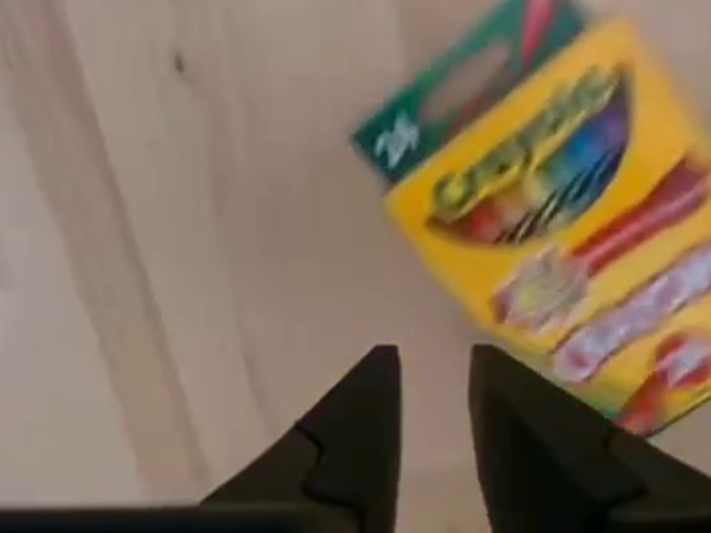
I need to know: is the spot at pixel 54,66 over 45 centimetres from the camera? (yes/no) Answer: No
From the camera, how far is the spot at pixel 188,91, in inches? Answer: 7.3 inches
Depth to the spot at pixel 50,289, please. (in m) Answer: 0.209 metres
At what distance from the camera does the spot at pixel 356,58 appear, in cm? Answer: 17.7 centimetres
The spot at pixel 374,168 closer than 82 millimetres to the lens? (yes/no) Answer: No
